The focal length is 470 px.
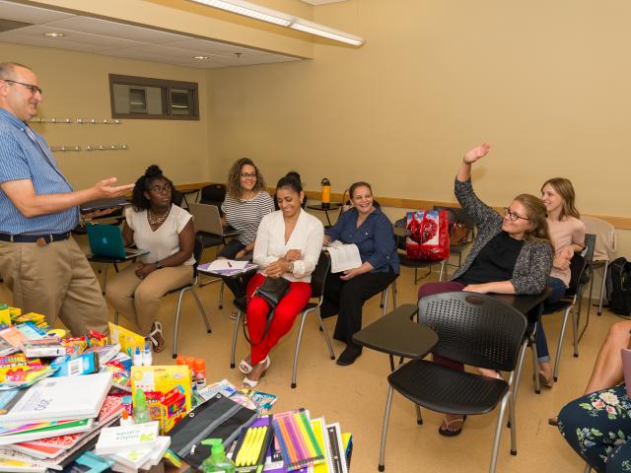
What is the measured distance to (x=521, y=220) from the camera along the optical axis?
9.14ft

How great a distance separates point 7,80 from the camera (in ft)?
7.48

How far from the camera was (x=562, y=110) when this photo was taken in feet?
15.0

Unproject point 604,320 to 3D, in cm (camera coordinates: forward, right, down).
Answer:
(421, 257, 75)

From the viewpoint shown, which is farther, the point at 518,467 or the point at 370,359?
the point at 370,359

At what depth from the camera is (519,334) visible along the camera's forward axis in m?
2.10

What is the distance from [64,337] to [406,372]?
149 cm

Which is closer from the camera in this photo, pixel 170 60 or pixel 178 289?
pixel 178 289

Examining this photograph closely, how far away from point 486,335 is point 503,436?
69cm

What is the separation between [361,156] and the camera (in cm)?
590

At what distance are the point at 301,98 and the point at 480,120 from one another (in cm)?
241

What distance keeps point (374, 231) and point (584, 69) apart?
2654mm

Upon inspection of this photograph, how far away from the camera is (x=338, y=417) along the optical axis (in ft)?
8.95

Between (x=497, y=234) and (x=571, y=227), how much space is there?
2.91 ft

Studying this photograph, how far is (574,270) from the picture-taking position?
3275mm

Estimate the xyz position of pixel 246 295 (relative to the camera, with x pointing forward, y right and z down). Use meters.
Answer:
(3.32, -0.48, 0.41)

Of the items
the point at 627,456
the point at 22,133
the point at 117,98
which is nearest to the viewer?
the point at 627,456

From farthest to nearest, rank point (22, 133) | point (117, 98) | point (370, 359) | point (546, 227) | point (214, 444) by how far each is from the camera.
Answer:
point (117, 98) → point (370, 359) → point (546, 227) → point (22, 133) → point (214, 444)

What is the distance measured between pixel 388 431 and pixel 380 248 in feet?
4.57

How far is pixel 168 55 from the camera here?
587 cm

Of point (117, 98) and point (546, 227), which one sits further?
point (117, 98)

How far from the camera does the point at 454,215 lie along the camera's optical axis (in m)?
4.80

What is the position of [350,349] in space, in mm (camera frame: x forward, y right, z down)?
(3418, 252, 813)
